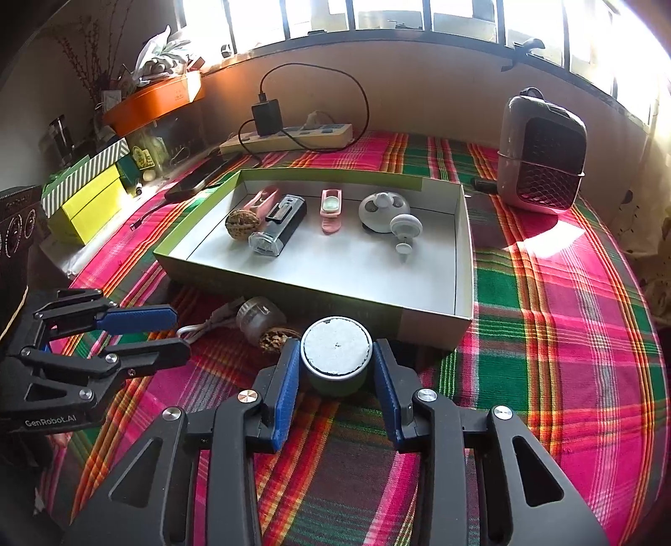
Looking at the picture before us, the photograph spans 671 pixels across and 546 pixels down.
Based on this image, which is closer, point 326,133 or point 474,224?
point 474,224

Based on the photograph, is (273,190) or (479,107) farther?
(479,107)

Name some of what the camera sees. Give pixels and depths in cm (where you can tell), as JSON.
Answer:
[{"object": "plaid cloth", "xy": [545, 303], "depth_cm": 15.2}, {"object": "cream power strip", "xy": [321, 139], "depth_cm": 37.4}, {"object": "orange tray", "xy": [155, 99], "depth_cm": 32.3}, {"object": "grey space heater", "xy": [541, 156]}, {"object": "black charger", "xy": [265, 119], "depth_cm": 39.0}, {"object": "yellow-green box", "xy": [90, 198]}]

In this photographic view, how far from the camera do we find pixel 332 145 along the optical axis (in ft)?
1.241

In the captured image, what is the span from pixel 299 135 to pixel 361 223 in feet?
0.855

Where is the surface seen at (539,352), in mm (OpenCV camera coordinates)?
(138, 47, 127)

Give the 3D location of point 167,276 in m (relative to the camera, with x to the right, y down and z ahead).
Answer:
(-0.161, -0.005, 0.213)

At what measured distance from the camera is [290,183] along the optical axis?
0.262 metres

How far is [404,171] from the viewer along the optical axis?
304 millimetres

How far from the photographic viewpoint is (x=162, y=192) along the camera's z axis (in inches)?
14.53

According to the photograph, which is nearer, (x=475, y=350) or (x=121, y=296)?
(x=475, y=350)

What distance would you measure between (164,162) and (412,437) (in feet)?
2.101

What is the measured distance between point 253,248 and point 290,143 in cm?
27.4

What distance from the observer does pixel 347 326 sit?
0.415ft

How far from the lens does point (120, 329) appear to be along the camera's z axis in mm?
123

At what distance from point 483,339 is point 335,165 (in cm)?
28.8

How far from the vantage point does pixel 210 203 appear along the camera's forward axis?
0.775 feet

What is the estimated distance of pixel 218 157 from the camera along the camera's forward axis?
41.9 cm
